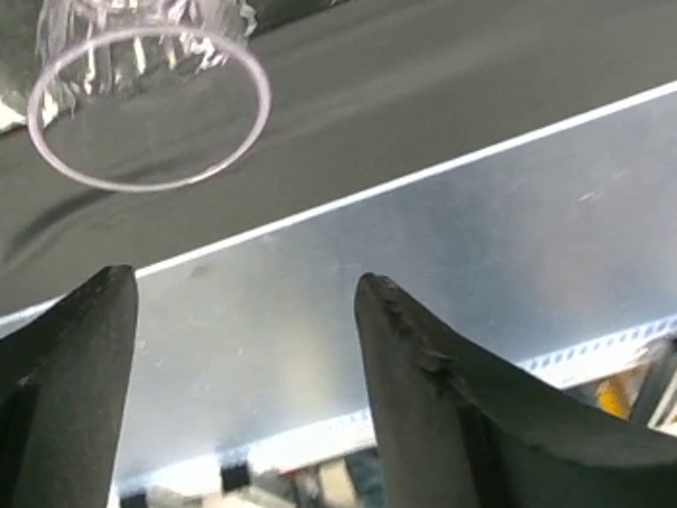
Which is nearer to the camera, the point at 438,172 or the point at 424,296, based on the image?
the point at 438,172

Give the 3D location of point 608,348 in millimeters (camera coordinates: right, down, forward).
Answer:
(233, 81, 692)

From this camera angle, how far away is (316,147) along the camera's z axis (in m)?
0.338

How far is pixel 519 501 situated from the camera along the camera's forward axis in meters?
0.071

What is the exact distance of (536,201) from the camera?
0.431m

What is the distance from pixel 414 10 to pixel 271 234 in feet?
0.491

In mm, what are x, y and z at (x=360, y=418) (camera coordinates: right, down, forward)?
(18, 147, 697)

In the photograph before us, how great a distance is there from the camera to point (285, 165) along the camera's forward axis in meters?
0.343

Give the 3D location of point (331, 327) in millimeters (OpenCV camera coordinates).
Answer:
(-6, 48, 510)

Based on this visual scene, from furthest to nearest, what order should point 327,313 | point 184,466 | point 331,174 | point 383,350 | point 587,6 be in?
point 184,466 > point 327,313 > point 331,174 > point 587,6 > point 383,350

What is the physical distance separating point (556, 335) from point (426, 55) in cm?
38.3

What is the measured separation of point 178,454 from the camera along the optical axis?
67.1cm

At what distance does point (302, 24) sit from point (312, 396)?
40.3 cm

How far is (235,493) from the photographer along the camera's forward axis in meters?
0.755

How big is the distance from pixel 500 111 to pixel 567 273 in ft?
0.693

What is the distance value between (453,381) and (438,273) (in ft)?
1.270

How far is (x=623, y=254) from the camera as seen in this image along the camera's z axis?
1.725 feet

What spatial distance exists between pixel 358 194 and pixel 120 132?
0.423 feet

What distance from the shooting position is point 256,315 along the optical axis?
46.8 cm

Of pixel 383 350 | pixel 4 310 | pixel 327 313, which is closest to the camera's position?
pixel 383 350

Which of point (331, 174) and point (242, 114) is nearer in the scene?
point (242, 114)

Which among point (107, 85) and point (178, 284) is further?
point (178, 284)

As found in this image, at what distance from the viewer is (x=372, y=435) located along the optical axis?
0.751 m
